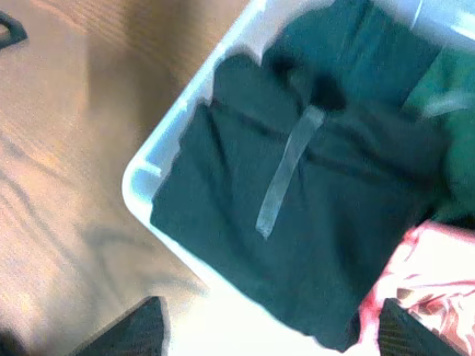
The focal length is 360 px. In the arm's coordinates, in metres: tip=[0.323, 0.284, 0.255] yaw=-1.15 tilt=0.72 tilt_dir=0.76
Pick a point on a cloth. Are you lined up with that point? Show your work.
Cloth: pixel (308, 270)
Spot straight below the gripper: (329, 302)
Gap right in the image ≈ -0.012 m
Gap up in the image ≈ 0.019 m
Image right, in the arm's axes = (cos(yaw), sin(yaw)) = (cos(-1.15), sin(-1.15)) = (0.408, -0.913)
Image up, in the arm's axes = (-sin(yaw), cos(yaw)) = (0.913, 0.408)
Move = gap right × image right + gap up × image up = -0.012 × (0.408, -0.913) + 0.019 × (0.913, 0.408) = (0.012, 0.019) m
Goal = tip + move = (0.323, 0.284) + (0.012, 0.019) = (0.335, 0.303) m
Length of the move = √(0.012² + 0.019²) = 0.022 m
Lined up (within 0.02 m)? 0.022 ≥ 0.02, so no
